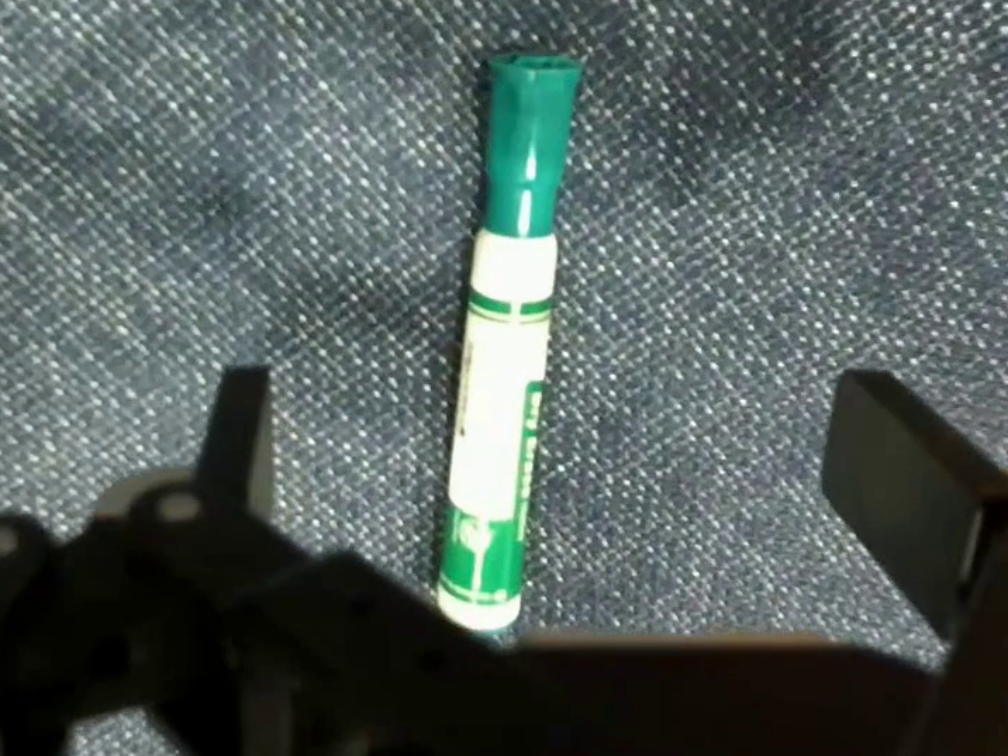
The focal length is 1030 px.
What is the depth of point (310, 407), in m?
0.223
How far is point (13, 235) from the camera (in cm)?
20.5
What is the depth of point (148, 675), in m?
0.116
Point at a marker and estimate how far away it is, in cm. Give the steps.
Location: (535, 76)
Opposite edges: (465, 338), (547, 346)
Size in pixels = sqrt((547 - 465)^2 + (346 - 338)^2) = 82 px
True size ≈ 1.6 cm
Distance from the camera = focal length * true size / size in pixels = 1030 * 1.6 / 82 = 20.1 cm
